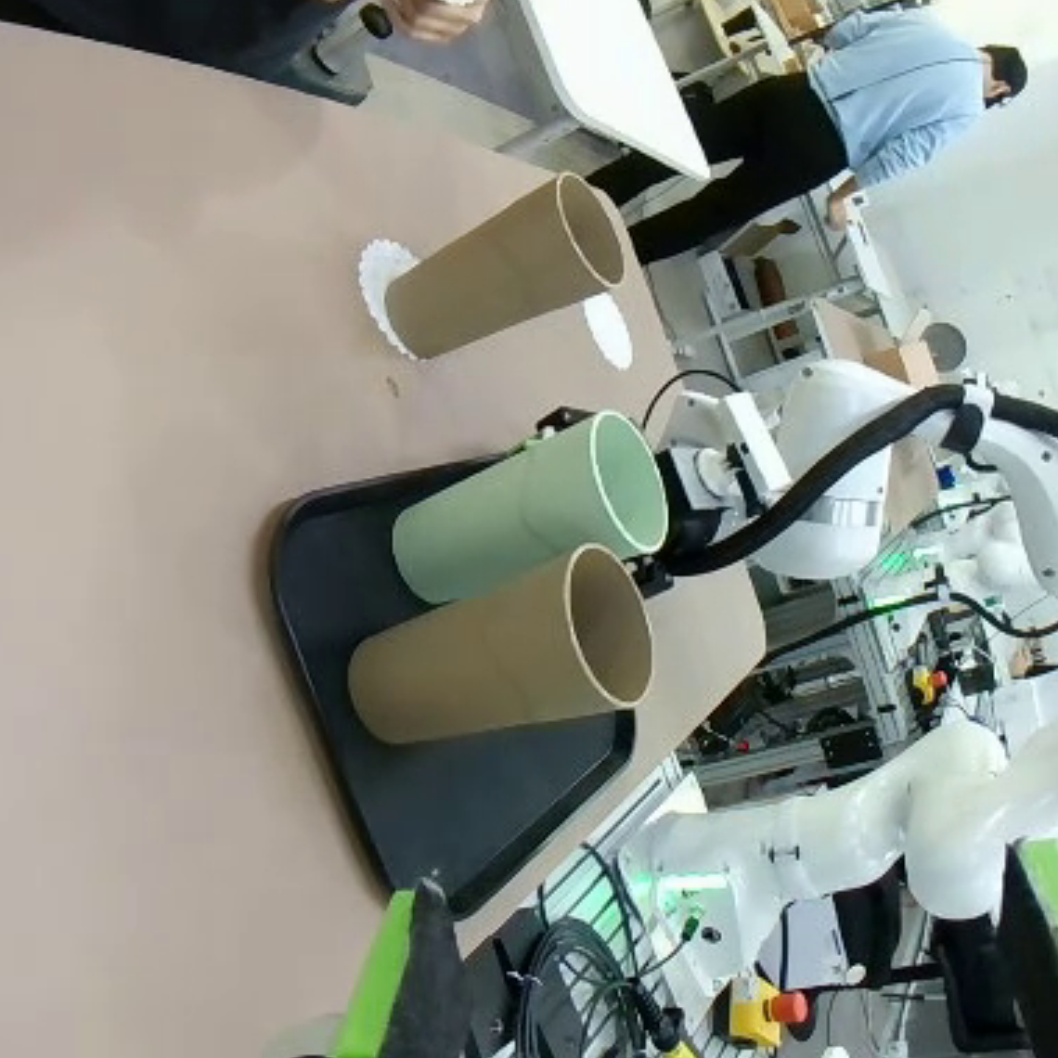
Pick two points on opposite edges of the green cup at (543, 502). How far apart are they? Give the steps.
Actual size ≈ 17.3 cm
Edges: (393, 541), (657, 474)
Size in pixels = √((657 − 393)² + (541 − 474)²) = 272 px
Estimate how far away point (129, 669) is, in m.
0.427
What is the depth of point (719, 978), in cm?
112.8
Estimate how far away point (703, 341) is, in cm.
359.7
